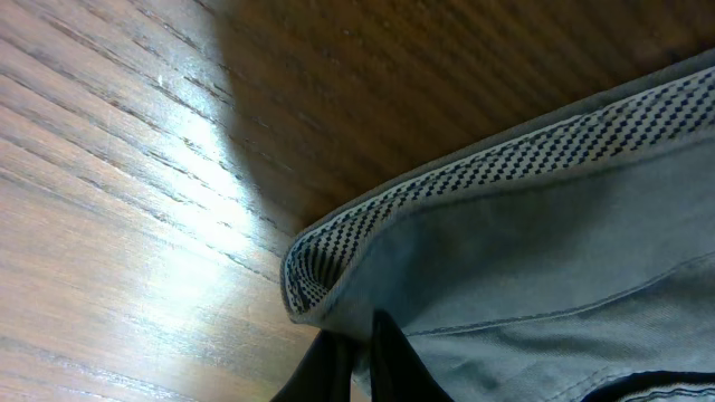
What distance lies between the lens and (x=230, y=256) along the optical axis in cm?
9.4

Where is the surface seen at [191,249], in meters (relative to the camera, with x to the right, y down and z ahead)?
(-0.043, 0.012, 0.092)

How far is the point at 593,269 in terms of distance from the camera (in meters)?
0.100

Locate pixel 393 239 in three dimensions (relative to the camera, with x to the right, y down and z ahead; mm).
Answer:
(8, 9, 88)

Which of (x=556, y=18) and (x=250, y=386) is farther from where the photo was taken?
(x=250, y=386)

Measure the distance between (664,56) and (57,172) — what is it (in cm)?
12.6

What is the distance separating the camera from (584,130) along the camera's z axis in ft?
0.251

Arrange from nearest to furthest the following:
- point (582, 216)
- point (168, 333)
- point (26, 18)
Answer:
point (26, 18) < point (582, 216) < point (168, 333)

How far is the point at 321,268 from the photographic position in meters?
0.094

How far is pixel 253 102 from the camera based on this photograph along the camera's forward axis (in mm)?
71

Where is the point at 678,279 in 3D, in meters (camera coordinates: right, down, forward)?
(0.090, 0.022, 0.102)

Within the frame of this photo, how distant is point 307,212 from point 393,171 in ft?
0.075

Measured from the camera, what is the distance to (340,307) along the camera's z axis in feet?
0.295

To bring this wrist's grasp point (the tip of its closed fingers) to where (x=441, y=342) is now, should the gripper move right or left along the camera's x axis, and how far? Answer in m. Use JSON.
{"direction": "right", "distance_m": 0.026}

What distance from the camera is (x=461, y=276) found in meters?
0.098

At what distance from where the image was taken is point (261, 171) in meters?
0.080

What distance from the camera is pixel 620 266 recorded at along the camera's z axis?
3.91 inches

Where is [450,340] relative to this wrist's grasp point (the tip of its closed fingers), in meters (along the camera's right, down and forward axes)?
(0.029, 0.009, 0.016)

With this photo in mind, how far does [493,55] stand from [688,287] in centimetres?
9.4

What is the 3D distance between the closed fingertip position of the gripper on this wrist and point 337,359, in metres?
0.025

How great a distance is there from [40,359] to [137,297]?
50mm

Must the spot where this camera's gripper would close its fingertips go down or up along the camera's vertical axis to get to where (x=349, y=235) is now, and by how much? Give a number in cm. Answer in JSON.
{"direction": "up", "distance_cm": 2.5}

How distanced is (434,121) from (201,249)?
0.214ft

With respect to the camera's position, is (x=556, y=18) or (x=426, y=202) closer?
(x=556, y=18)

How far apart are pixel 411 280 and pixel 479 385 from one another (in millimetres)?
63

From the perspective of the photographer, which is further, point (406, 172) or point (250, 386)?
point (250, 386)

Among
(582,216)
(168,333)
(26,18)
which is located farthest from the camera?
(168,333)
